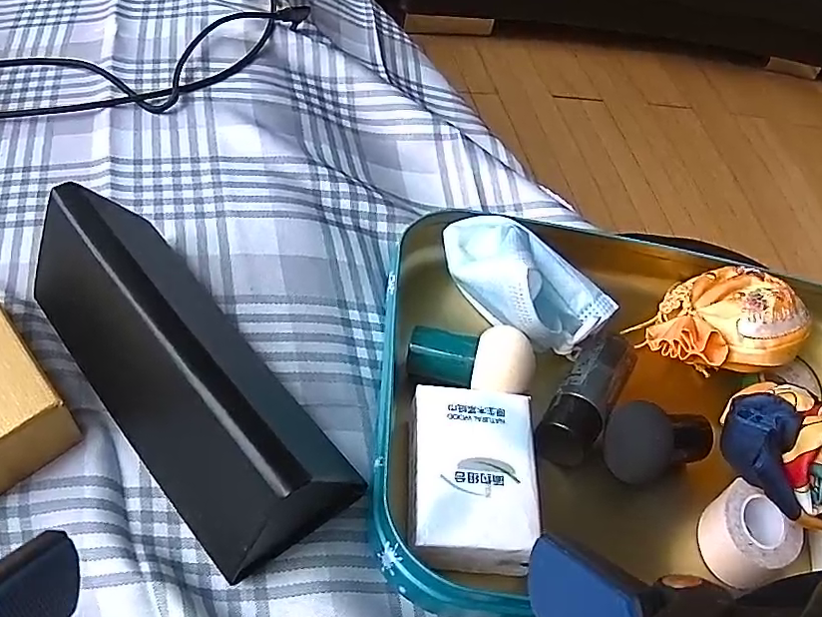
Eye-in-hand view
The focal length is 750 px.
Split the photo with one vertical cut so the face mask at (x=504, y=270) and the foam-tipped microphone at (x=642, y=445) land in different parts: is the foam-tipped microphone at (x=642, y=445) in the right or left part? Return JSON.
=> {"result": "right"}
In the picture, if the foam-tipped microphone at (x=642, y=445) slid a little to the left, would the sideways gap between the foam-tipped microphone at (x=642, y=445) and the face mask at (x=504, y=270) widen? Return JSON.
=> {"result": "no"}
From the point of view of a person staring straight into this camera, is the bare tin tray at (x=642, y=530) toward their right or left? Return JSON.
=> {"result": "left"}
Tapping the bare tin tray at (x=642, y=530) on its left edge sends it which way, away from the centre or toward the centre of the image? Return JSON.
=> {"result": "away from the centre"}
